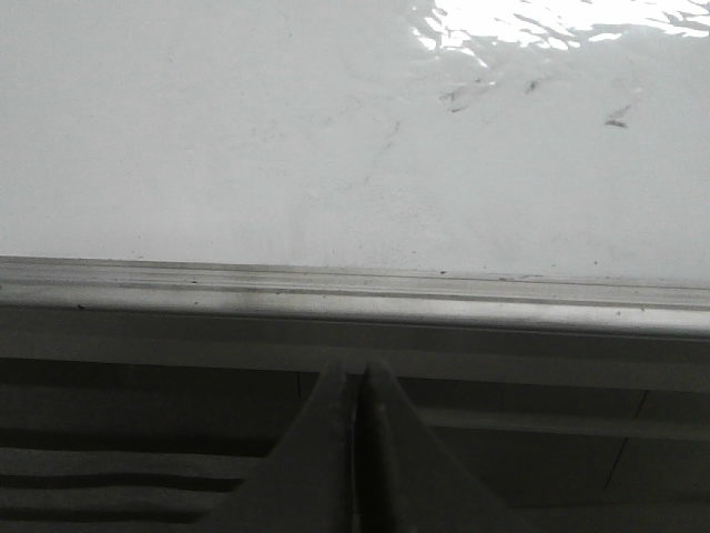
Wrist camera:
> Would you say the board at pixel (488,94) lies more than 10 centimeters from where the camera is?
Yes
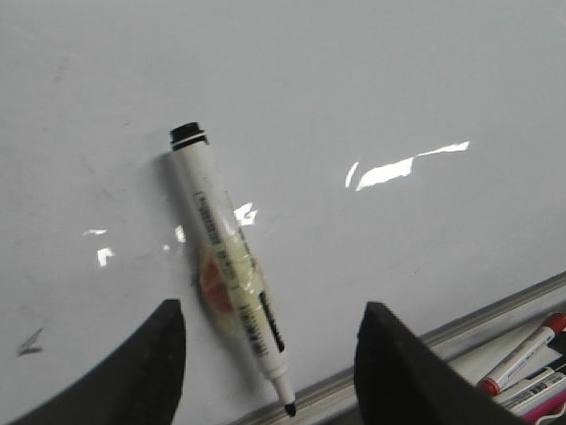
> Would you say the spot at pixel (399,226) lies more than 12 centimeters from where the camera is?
Yes
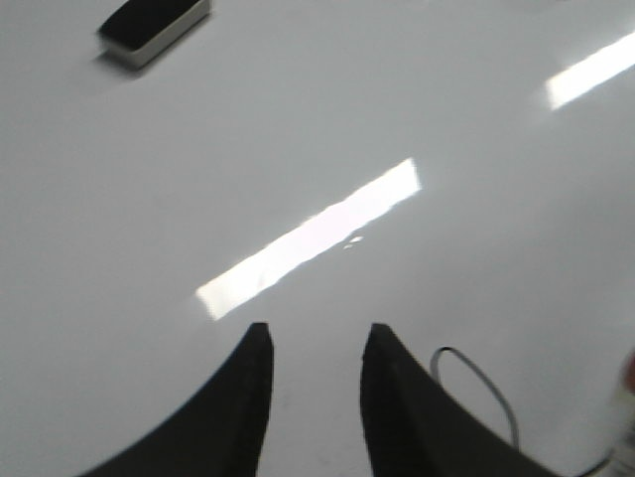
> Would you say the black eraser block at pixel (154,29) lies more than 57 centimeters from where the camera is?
No
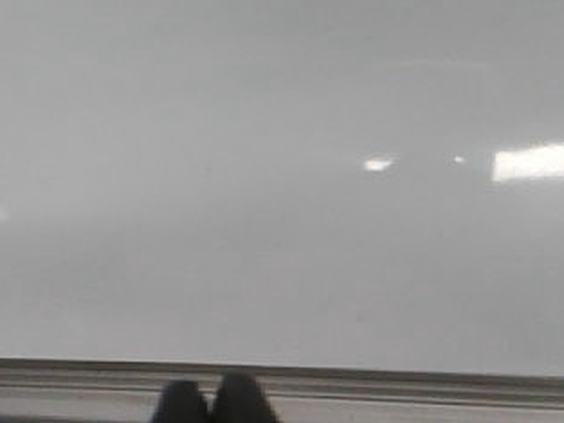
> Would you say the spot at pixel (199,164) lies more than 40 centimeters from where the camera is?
No
